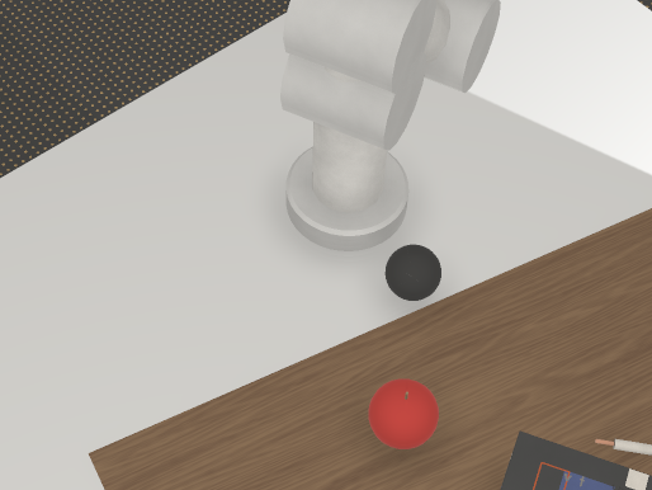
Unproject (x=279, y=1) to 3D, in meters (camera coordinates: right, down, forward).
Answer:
(-0.105, -0.549, 2.853)

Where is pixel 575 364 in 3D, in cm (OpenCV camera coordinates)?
(24.6, 11.8, 123.8)

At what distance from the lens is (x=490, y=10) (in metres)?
1.23

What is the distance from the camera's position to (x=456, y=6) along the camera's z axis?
122.1 centimetres

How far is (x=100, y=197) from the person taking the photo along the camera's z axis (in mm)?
1344

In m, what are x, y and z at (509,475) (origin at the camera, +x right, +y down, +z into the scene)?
(0.160, 0.201, 1.092)

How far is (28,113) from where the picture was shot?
2.64m

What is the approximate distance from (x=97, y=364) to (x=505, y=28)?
0.64 m

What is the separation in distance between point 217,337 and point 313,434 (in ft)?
0.47

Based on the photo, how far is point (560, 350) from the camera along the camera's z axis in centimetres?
124.7

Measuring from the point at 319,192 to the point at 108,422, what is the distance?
0.32 metres

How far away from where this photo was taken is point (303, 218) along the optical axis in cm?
129.4

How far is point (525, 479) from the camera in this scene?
1.09m

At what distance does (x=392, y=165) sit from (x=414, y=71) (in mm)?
185

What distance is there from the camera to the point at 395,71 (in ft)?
3.60

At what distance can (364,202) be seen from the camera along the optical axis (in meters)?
1.29
